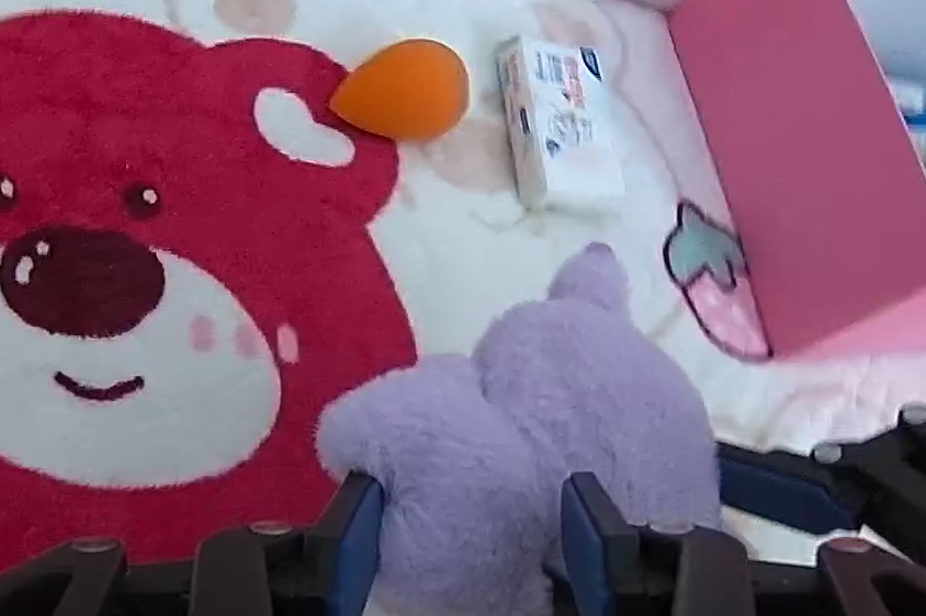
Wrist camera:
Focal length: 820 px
Question: To focus on the purple plush toy instead of the orange sponge, should a photographer set the lens farther or nearer?
[A] farther
[B] nearer
Answer: B

Question: Does the purple plush toy miss out on being the more distant of it and the orange sponge from the lens?
[A] no
[B] yes
Answer: B

